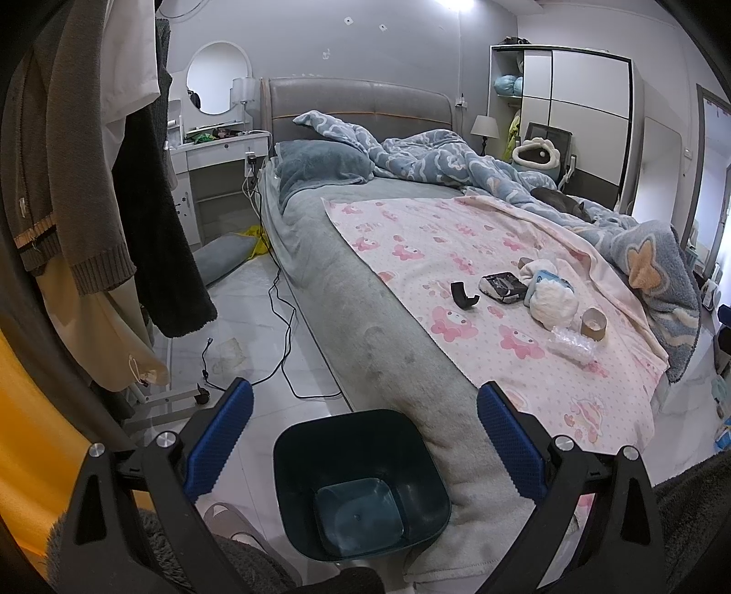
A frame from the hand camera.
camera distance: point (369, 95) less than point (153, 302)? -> Nope
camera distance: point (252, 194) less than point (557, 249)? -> Nope
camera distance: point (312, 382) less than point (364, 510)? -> Nope
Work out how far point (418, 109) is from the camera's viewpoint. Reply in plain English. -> The depth is 1.752 m.
